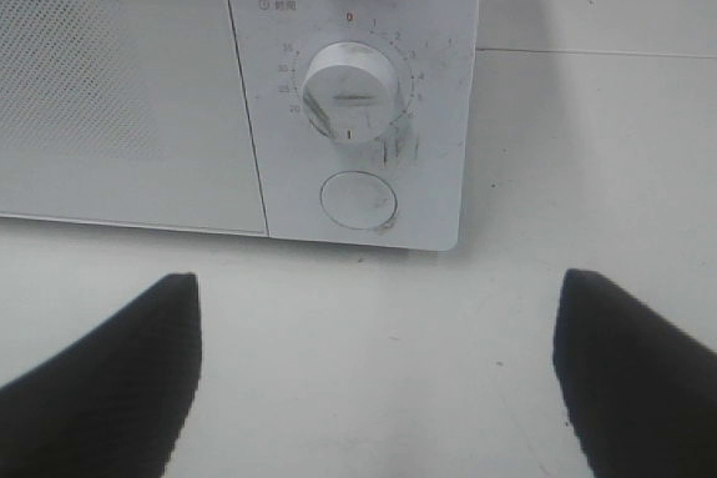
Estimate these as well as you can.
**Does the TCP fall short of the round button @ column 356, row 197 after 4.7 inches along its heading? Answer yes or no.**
yes

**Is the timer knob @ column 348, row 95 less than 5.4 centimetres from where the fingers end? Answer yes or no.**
no

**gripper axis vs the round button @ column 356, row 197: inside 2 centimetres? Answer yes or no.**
no

